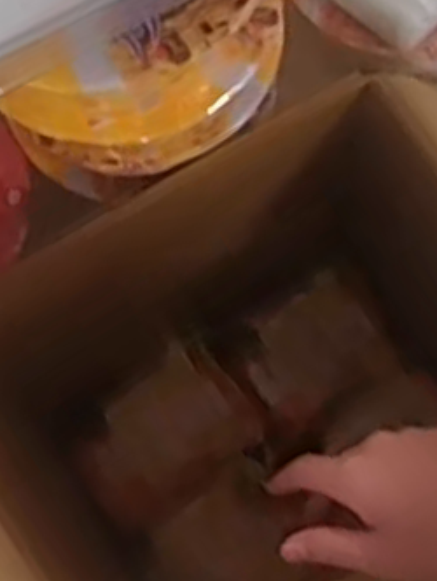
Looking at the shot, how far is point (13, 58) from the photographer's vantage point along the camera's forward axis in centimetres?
43.4

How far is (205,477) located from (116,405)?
3.58 inches

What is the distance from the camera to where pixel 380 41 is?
626 mm

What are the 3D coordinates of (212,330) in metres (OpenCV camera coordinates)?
(-0.005, 0.032, 0.847)

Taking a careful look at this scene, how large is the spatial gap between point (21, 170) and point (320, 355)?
32.2 cm

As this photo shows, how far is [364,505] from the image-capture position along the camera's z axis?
1.654ft

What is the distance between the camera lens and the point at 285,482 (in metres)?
0.550

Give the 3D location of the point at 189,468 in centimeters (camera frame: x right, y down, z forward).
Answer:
(-2.2, 13.9, 82.2)

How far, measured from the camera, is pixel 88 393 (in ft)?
2.755

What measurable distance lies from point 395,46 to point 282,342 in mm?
297

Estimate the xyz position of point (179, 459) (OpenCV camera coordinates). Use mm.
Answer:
(-31, 132, 824)

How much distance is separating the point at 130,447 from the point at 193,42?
0.458 m

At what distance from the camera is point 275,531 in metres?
0.799

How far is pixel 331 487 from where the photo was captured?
1.697 feet

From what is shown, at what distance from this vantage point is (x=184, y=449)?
0.826 m

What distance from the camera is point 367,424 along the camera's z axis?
0.831 metres

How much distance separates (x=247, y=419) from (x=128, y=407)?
0.310 feet
